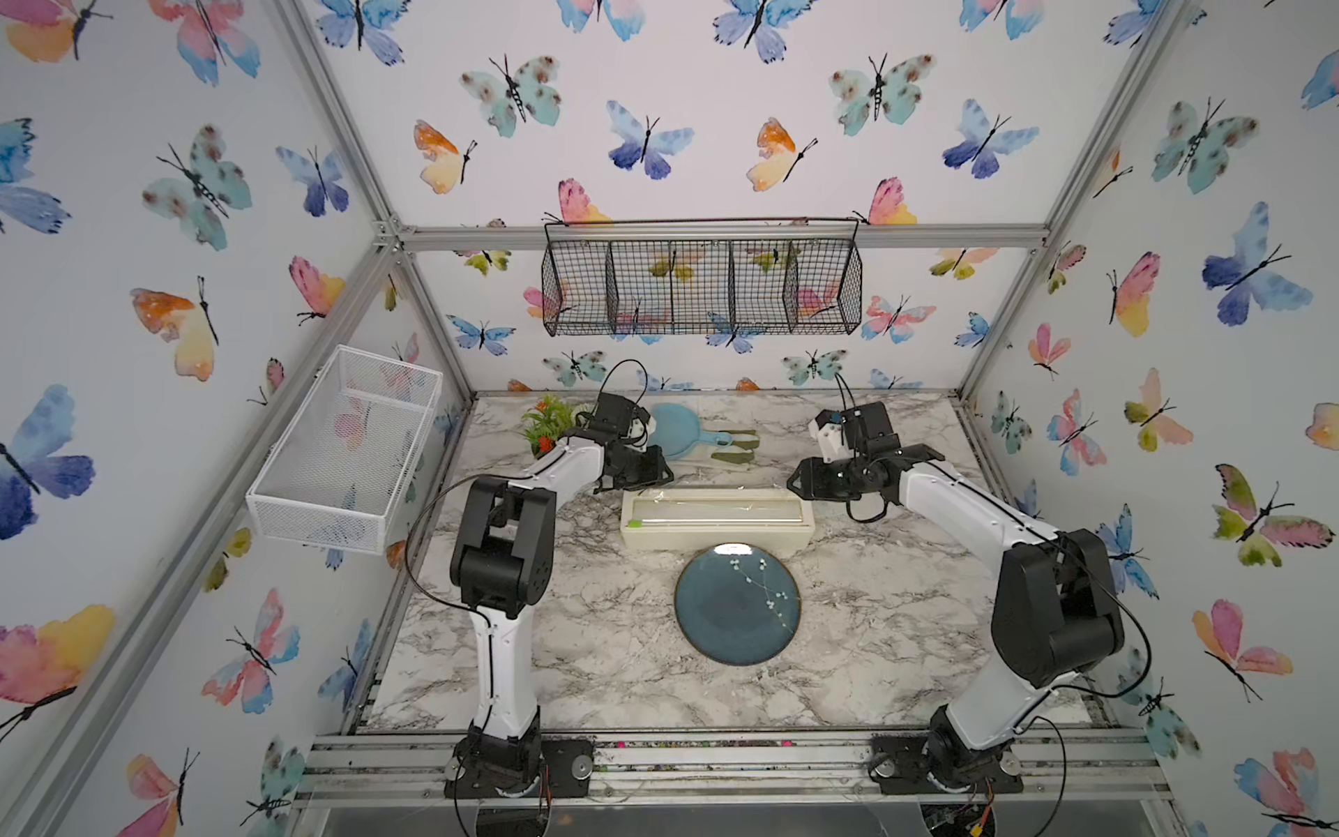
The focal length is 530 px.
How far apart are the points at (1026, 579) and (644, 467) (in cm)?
58.3
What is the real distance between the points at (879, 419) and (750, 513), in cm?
30.8
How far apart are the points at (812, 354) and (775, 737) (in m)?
0.775
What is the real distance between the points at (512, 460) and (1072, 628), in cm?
97.2
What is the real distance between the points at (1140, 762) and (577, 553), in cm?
92.6
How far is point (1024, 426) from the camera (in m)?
1.066
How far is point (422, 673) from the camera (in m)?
0.846
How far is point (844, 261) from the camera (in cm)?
96.8
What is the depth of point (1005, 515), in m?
0.537
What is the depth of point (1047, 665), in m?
0.469
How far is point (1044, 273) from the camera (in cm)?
99.6
